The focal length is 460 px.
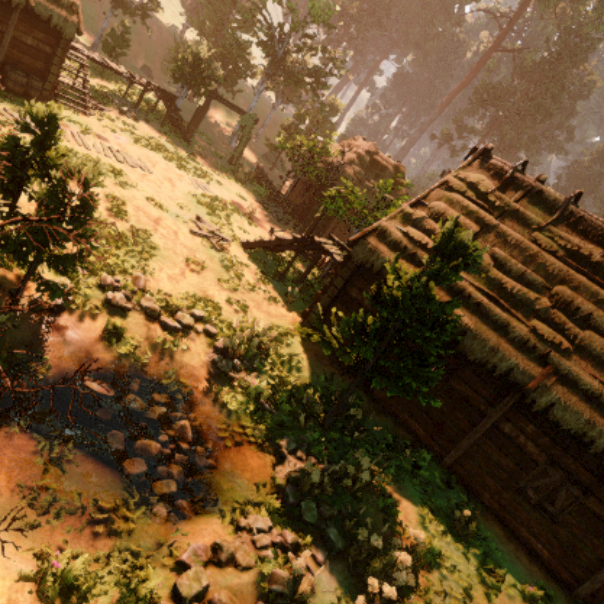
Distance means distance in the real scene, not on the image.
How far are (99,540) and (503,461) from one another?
10.0 m

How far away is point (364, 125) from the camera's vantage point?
7655 centimetres

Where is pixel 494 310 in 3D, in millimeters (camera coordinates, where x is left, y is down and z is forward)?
(-5098, 241, 12761)

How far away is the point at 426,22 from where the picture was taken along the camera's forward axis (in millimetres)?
64052

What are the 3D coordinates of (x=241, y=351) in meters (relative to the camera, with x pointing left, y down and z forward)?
(1.71, 1.36, 12.64)

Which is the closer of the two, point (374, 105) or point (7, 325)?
point (7, 325)

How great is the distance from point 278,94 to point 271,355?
145ft

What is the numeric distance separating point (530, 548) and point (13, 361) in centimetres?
1301

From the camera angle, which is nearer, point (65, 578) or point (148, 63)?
point (65, 578)

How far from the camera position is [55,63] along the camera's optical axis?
19.0 m

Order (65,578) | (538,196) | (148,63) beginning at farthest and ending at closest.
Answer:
(148,63), (538,196), (65,578)

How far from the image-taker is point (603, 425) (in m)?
11.2

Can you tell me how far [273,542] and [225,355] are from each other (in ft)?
17.8

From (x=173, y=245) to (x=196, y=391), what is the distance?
5954 millimetres

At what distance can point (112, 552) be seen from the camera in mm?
7132

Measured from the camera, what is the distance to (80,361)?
10.2m

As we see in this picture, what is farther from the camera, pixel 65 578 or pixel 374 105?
pixel 374 105

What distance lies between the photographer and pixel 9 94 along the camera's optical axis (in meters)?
17.2

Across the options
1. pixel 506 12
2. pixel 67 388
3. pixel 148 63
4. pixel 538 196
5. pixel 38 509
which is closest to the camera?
pixel 38 509

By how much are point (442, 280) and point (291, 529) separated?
244 inches

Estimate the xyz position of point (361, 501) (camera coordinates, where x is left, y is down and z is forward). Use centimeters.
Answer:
(-138, 477, 1115)

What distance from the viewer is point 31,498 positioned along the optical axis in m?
7.08

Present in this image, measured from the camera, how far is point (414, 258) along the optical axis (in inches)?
544
